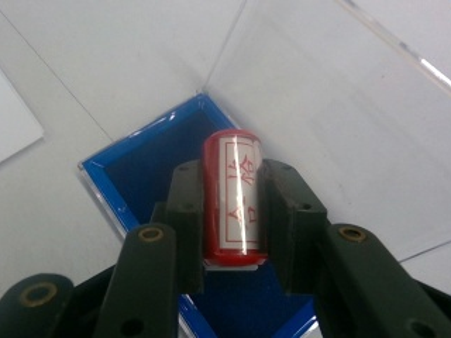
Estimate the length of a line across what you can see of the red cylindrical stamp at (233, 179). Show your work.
Actual size ≈ 4.1 cm
Opposite edges: (233, 130), (235, 265)
Apparent size = √((235 - 233)² + (265 - 130)²) = 135 px
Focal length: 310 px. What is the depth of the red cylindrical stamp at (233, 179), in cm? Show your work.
Depth = focal length · actual size / apparent size = 310 · 4.1 / 135 = 9.4 cm
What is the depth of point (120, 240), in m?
0.165
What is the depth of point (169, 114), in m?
0.177
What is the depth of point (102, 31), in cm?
22.2
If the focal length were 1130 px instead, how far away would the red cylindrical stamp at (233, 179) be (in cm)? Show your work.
Depth = focal length · actual size / apparent size = 1130 · 4.1 / 135 = 34.3 cm
